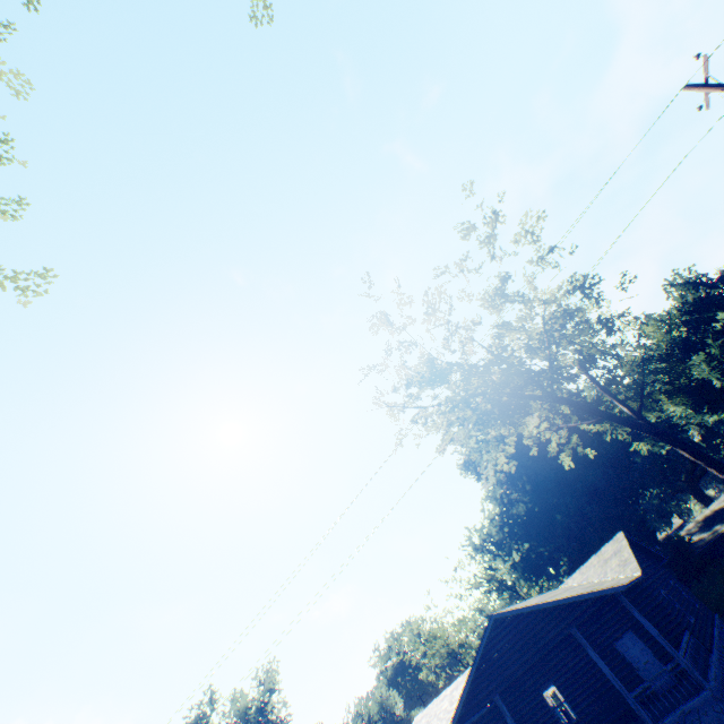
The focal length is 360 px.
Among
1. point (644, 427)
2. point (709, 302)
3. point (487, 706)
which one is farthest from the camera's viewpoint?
point (709, 302)

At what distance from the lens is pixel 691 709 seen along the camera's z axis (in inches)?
501

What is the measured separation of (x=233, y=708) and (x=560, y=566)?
71.3 meters

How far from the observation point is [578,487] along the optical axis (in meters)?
39.1

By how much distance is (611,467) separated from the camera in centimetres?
4269

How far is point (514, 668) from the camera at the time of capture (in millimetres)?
16469

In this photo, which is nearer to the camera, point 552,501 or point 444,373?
point 444,373

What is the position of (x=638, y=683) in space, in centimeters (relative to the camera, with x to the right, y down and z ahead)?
(1311, 1525, 1716)

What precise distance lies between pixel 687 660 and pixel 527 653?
5795 millimetres

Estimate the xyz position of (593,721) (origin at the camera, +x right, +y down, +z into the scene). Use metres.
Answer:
(10.89, 16.91, 17.05)

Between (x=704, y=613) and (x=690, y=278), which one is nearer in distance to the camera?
(x=704, y=613)

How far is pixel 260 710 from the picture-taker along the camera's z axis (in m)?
66.8

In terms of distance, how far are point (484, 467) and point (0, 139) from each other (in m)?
45.8

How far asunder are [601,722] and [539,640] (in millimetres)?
5727

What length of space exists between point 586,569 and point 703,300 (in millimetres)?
51091

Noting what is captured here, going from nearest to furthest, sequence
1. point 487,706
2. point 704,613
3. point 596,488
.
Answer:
point 487,706
point 704,613
point 596,488

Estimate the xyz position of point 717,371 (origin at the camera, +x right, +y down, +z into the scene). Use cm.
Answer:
(4002, 108, 4072)

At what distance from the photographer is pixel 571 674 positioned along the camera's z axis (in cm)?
1884

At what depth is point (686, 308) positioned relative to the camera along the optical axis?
51906mm

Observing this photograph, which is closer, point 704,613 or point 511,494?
point 704,613

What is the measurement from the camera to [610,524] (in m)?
39.1

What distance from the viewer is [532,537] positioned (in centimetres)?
3484

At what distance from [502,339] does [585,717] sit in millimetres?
19243
